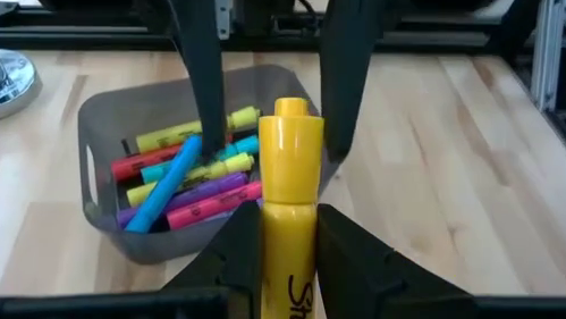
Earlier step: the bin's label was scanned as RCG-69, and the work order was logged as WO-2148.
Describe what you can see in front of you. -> A yellow marker stands upright in the foreground between black gripper fingers, with another pair of dark fingers reaching down from above. Behind it, a grey bin full of colorful markers sits on a light wooden table. Part of a shiny metallic object shows at the left edge.
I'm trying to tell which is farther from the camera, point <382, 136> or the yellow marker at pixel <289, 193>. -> Point <382, 136>, it's more distant.
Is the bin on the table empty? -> No, it has several colorful markers in it.
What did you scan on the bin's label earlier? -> RCG-69
